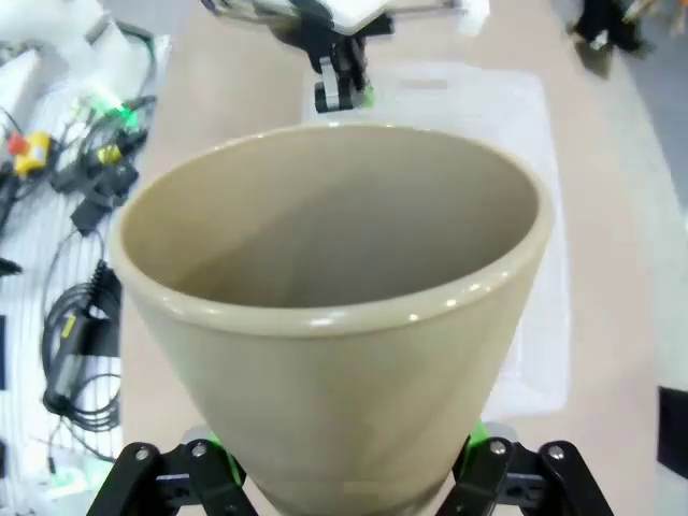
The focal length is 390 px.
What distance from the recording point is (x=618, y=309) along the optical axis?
1.119 feet

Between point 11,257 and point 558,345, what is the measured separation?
921 millimetres

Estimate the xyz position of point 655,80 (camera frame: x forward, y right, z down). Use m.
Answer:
(1.332, 1.561, -0.967)

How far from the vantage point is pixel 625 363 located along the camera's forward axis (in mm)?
327

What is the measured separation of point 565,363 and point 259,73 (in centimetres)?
48.4

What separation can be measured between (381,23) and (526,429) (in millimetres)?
359

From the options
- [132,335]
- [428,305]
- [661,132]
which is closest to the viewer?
[428,305]

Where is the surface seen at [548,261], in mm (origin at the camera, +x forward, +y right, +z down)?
(355, 203, -10)

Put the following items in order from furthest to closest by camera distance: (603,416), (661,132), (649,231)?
(661,132) → (649,231) → (603,416)

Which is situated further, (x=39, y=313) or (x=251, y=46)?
(x=39, y=313)

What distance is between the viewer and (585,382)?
1.078ft

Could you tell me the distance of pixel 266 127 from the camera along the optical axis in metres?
0.42

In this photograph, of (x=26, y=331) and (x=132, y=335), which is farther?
(x=26, y=331)

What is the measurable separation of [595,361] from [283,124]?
424mm

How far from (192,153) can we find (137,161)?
0.806 feet

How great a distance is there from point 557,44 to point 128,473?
62.3 centimetres

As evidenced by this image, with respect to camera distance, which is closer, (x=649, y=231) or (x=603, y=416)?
(x=603, y=416)

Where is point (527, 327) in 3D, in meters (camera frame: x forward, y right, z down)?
(0.346, 0.175, 0.053)

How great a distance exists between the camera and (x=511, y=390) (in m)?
0.34

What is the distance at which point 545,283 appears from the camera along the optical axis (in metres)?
0.35

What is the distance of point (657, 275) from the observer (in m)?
1.11

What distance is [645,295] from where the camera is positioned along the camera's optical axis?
34.1cm

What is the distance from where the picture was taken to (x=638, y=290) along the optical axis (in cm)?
34.3
